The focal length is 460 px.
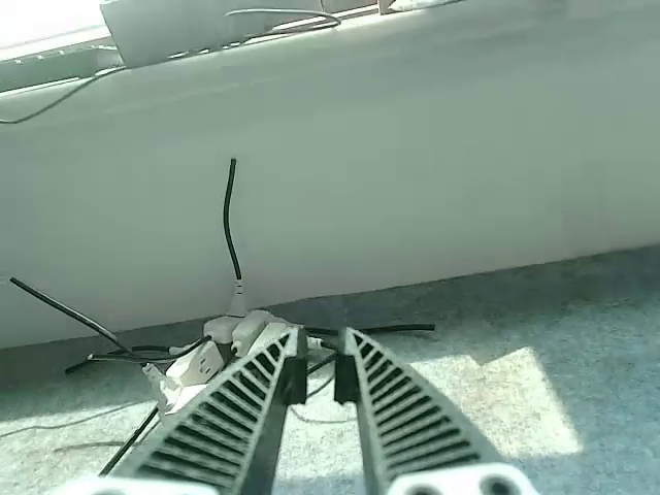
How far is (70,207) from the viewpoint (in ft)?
1.736

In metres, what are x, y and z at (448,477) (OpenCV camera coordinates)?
(0.017, 0.037, 0.076)

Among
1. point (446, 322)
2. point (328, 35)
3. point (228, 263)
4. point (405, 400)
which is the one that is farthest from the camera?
point (228, 263)

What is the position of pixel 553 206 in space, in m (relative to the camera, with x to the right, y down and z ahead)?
(0.240, -0.048, 0.534)

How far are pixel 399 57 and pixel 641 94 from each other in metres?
0.252

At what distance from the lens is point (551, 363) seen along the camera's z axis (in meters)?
0.418

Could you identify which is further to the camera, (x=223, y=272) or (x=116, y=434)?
(x=223, y=272)

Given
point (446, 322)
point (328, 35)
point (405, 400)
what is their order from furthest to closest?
point (446, 322), point (328, 35), point (405, 400)

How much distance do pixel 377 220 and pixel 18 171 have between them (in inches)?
15.70

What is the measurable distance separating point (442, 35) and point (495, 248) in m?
0.249

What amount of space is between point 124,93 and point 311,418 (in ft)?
1.185

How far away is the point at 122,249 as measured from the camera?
21.89 inches

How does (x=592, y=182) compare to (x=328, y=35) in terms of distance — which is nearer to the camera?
(x=328, y=35)

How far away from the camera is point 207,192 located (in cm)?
52.1

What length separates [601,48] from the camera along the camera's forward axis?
451 millimetres

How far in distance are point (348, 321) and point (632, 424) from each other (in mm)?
285

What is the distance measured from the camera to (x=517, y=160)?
0.506m

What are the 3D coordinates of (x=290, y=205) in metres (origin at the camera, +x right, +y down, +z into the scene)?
(-0.060, -0.049, 0.529)

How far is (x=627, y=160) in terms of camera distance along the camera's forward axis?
19.96 inches

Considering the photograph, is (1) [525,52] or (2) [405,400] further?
(1) [525,52]

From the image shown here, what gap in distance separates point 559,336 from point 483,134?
0.218 m

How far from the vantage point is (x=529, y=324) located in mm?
471

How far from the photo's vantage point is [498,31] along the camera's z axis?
17.25 inches
